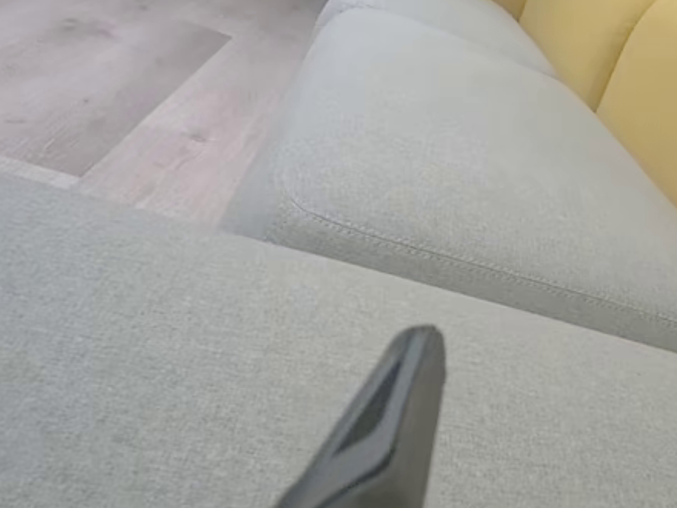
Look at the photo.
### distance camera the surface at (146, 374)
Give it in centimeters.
approximately 35.7 centimeters

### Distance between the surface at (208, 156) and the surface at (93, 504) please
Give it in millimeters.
approximately 1333 millimeters

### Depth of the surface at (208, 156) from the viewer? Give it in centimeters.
approximately 158.4 centimeters

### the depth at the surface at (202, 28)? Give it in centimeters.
approximately 243.0 centimeters

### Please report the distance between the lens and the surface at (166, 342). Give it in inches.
approximately 15.0 inches

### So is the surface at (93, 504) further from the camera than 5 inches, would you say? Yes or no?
yes

